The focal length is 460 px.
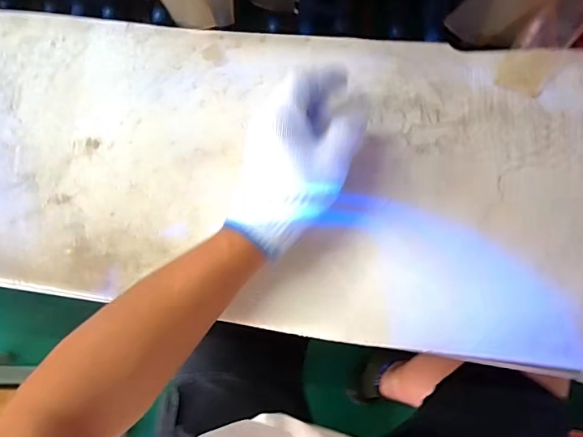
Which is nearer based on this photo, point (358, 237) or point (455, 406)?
point (358, 237)

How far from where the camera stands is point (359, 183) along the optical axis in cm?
46.3

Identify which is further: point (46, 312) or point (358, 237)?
point (46, 312)

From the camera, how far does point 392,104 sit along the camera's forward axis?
46.7 cm

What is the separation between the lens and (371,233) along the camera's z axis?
0.455 metres

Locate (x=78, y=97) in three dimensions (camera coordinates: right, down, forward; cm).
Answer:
(-23.7, -13.4, 49.1)

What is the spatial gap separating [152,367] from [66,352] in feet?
0.218

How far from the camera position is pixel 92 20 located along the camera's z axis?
19.73 inches

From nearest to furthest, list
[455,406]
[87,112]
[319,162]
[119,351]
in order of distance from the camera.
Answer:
1. [119,351]
2. [319,162]
3. [87,112]
4. [455,406]

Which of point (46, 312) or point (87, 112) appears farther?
point (46, 312)

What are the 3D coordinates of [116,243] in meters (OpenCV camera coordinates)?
(-0.181, 0.026, 0.456)

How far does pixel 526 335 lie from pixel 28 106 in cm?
55.9

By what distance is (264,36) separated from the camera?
486mm

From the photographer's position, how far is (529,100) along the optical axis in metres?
0.462

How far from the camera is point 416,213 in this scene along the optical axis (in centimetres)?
45.8

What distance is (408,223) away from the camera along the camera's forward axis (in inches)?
17.99

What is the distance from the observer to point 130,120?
0.476 meters

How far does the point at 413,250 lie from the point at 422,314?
60 mm

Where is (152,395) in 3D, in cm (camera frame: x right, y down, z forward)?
(-11.6, 14.8, 37.1)

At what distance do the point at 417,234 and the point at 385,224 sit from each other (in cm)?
3.2

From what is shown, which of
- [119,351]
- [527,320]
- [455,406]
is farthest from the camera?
[455,406]

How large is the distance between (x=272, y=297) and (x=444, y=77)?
0.897 feet

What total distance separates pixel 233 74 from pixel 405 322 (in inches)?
12.00
